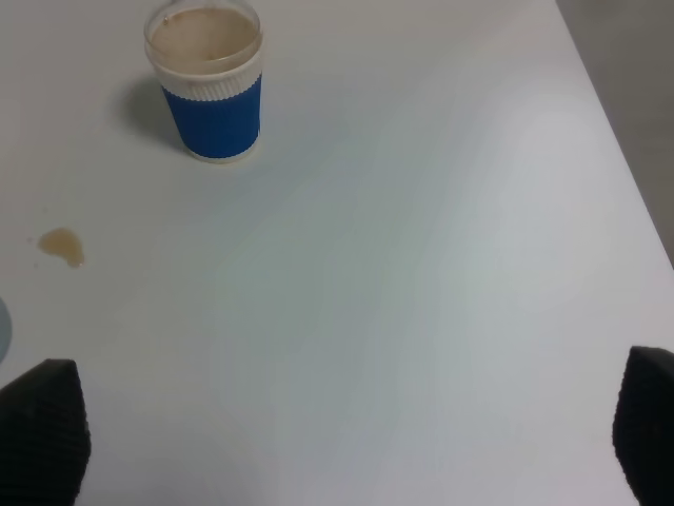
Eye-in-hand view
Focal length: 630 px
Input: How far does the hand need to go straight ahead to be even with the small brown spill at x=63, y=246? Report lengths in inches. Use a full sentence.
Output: In the gripper's forward direction, the gap from the tips to the small brown spill at x=63, y=246 measures 11.2 in.
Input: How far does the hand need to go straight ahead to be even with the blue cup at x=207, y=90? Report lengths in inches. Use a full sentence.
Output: In the gripper's forward direction, the gap from the tips to the blue cup at x=207, y=90 measures 12.3 in.
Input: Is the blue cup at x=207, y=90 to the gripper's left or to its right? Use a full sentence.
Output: From the hand's current position, the blue cup at x=207, y=90 is to the left.
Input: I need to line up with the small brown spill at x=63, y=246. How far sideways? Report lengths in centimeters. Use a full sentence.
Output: I need to move sideways to line up with the small brown spill at x=63, y=246, and the move is 17.7 cm to the left.
